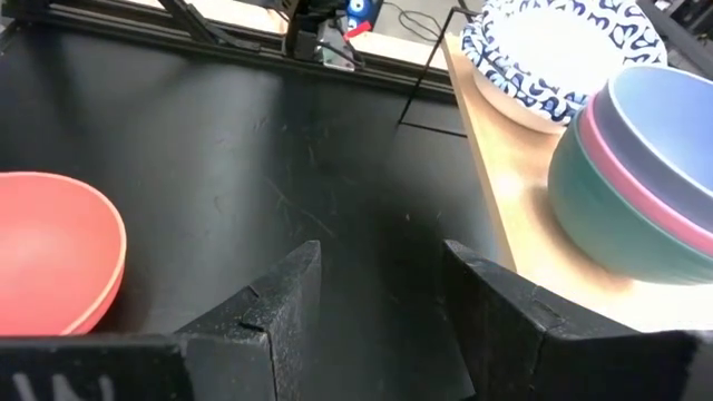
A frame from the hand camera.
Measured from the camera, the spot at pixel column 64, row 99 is 18.3 inches away.
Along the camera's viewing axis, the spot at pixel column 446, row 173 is 21.8 inches out.
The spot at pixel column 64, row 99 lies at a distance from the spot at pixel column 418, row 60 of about 22.7 inches.
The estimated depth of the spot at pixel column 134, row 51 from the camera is 21.6 inches.
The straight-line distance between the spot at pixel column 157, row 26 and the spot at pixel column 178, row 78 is 5.2 inches.
